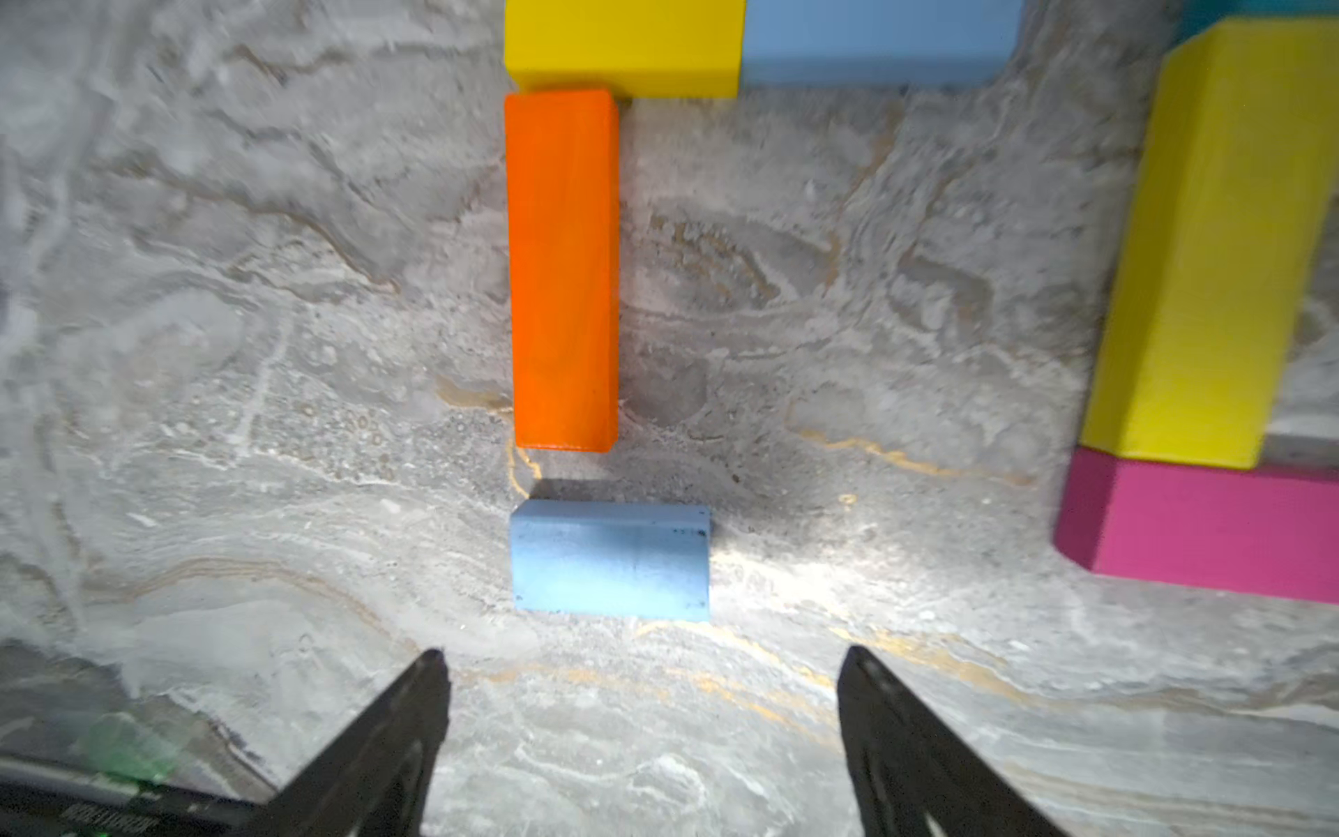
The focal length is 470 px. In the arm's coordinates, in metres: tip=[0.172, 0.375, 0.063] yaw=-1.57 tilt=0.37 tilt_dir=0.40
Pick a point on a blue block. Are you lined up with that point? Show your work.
Blue block: pixel (602, 559)
Going straight down, the gripper lands at: (676, 577)
Offset right in the picture ≈ -0.022 m
Offset up in the picture ≈ 0.004 m
Picture right, in the arm's axes = (cos(yaw), sin(yaw)) = (cos(-1.57), sin(-1.57)) = (0.001, -1.000)
Picture up, in the arm's axes = (-sin(yaw), cos(yaw)) = (1.000, 0.001)
Move = offset right · picture right + offset up · picture up = -0.022 · (0.001, -1.000) + 0.004 · (1.000, 0.001) = (0.004, 0.022) m
New position = tip + move = (0.172, 0.375) + (0.004, 0.022) = (0.176, 0.397) m
Distance to move = √(0.004² + 0.022²) = 0.022 m
Lined up (within 0.02 m)? 0.022 ≥ 0.02, so no
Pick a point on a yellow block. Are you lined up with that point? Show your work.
Yellow block: pixel (634, 47)
Going straight down, the gripper lands at: (676, 577)
Offset right in the picture ≈ -0.011 m
Offset up in the picture ≈ 0.132 m
Picture right, in the arm's axes = (cos(yaw), sin(yaw)) = (cos(-1.57), sin(-1.57)) = (0.001, -1.000)
Picture up, in the arm's axes = (-sin(yaw), cos(yaw)) = (1.000, 0.001)
Move = offset right · picture right + offset up · picture up = -0.011 · (0.001, -1.000) + 0.132 · (1.000, 0.001) = (0.132, 0.011) m
New position = tip + move = (0.172, 0.375) + (0.132, 0.011) = (0.304, 0.386) m
Distance to move = √(0.132² + 0.011²) = 0.132 m
Lined up (within 0.02 m)? 0.132 ≥ 0.02, so no
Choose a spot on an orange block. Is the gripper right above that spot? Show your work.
Orange block: pixel (560, 126)
Going straight down, the gripper lands at: (676, 577)
Offset right in the picture ≈ -0.032 m
Offset up in the picture ≈ 0.117 m
Picture right, in the arm's axes = (cos(yaw), sin(yaw)) = (cos(-1.57), sin(-1.57)) = (0.001, -1.000)
Picture up, in the arm's axes = (-sin(yaw), cos(yaw)) = (1.000, 0.001)
Move = offset right · picture right + offset up · picture up = -0.032 · (0.001, -1.000) + 0.117 · (1.000, 0.001) = (0.117, 0.032) m
New position = tip + move = (0.172, 0.375) + (0.117, 0.032) = (0.289, 0.407) m
Distance to move = √(0.117² + 0.032²) = 0.121 m
Lined up (within 0.02 m)? 0.121 ≥ 0.02, so no
